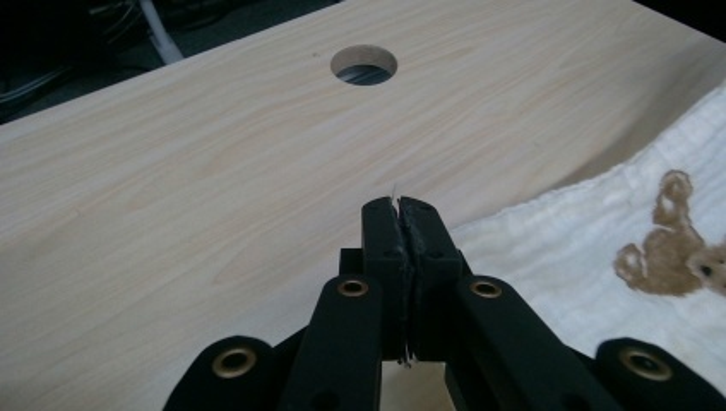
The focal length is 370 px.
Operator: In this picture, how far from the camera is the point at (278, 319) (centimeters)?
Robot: 17.1 centimeters
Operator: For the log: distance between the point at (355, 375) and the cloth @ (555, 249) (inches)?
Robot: 6.3 inches
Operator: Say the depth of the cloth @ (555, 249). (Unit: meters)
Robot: 0.181 meters
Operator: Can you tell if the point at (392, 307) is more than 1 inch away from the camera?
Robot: yes
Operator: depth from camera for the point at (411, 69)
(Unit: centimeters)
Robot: 27.3 centimeters
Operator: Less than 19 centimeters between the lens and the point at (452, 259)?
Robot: yes
